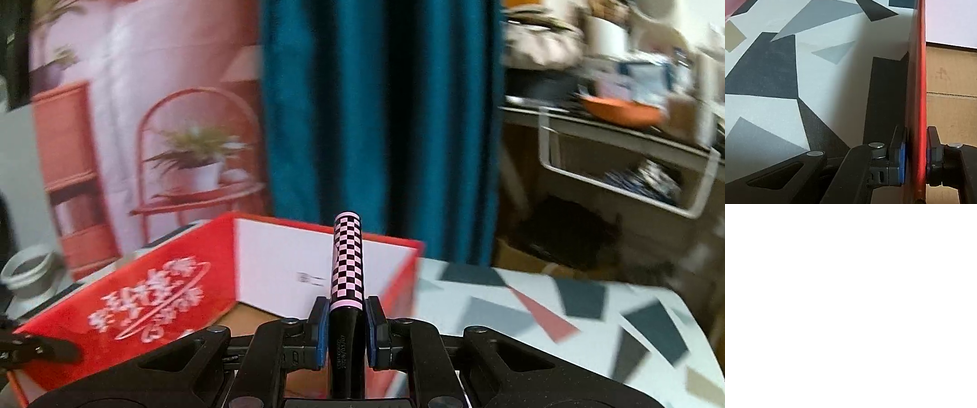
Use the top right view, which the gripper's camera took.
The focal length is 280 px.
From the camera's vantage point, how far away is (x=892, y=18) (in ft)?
1.478

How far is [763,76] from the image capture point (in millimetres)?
354

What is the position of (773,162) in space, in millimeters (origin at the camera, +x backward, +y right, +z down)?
(-265, -78, 60)

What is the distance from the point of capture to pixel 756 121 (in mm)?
300

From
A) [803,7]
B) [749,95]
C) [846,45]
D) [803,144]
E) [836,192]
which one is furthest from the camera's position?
[803,7]

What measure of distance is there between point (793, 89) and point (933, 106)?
16.6cm

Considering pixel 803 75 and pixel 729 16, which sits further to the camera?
pixel 729 16

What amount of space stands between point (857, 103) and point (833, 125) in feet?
0.137

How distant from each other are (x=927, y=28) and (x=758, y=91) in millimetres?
236

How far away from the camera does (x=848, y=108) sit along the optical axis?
12.28 inches

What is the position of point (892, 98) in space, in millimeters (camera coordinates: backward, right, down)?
(-320, 47, -3)

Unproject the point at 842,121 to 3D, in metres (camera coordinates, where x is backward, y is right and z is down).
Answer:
(-0.300, -0.009, 0.021)

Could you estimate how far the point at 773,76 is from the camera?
353mm

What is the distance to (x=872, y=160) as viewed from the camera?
0.335ft

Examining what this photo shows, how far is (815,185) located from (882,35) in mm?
359

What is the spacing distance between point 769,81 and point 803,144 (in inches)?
4.25

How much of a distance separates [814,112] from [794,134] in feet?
0.117

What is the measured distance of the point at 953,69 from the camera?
345 millimetres

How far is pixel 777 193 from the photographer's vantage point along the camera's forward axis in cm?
7.3

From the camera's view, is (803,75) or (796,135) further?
(803,75)

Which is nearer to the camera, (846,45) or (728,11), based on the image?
(846,45)

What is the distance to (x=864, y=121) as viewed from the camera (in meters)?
0.299

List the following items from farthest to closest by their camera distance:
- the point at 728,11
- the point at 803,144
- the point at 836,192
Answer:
the point at 728,11, the point at 803,144, the point at 836,192
